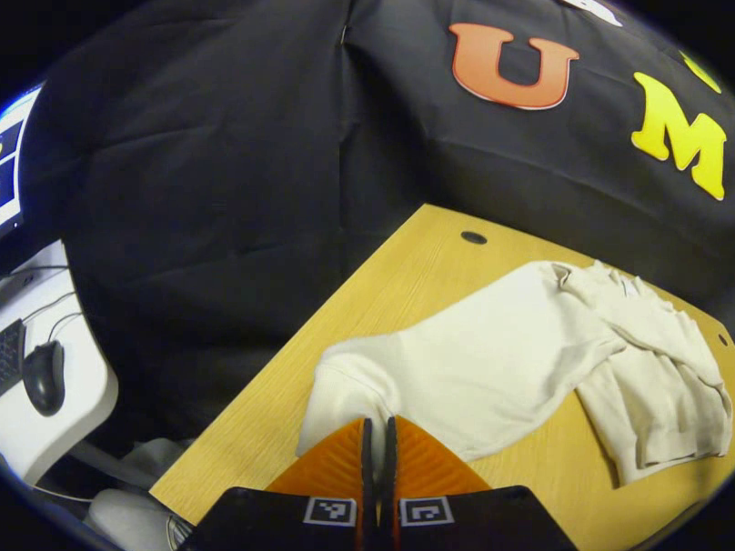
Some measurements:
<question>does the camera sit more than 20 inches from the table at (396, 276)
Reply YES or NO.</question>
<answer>NO.</answer>
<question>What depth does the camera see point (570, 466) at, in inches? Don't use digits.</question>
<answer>Six inches.</answer>
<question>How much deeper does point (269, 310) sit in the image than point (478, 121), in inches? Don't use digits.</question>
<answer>Nine inches.</answer>
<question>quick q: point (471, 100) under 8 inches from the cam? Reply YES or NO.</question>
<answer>NO.</answer>
